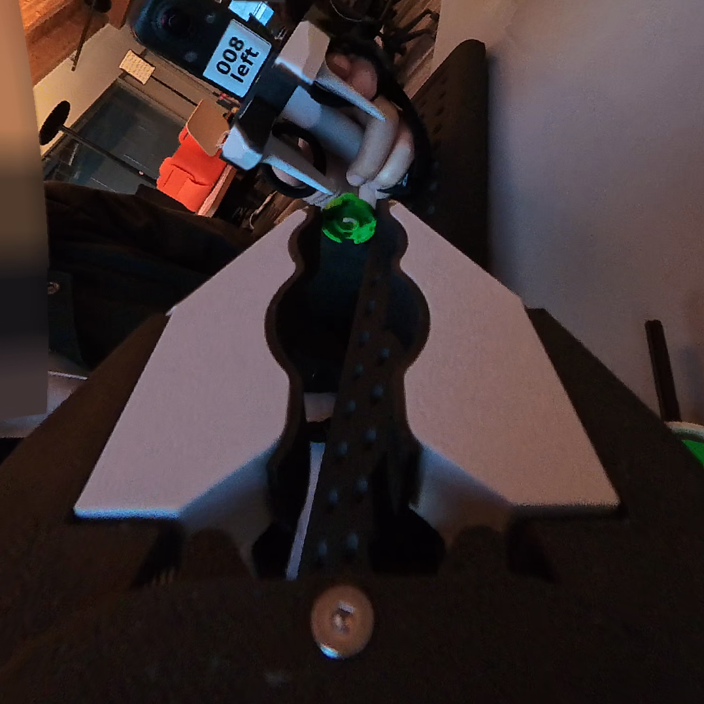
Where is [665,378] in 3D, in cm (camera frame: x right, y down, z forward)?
(8.5, 0.5, 14.7)

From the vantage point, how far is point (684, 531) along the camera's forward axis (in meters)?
0.07

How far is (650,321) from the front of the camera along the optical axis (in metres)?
0.16

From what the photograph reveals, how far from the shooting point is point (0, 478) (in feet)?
0.23

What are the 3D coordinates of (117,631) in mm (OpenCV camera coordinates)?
(-22, 25, 55)

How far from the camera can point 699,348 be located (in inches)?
6.00

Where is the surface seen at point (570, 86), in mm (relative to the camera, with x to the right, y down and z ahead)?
(118, -145, 263)

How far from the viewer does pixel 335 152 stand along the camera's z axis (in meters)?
0.29

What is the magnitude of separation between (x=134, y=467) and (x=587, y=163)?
22.7 centimetres

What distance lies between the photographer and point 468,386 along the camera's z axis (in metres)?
0.08

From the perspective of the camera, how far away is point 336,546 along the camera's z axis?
22.7 centimetres

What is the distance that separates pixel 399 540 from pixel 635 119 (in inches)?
7.60

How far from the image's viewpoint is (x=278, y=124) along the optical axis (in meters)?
0.27

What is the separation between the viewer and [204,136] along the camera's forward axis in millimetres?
2804

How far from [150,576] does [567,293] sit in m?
0.18

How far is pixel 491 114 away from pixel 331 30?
13.6cm
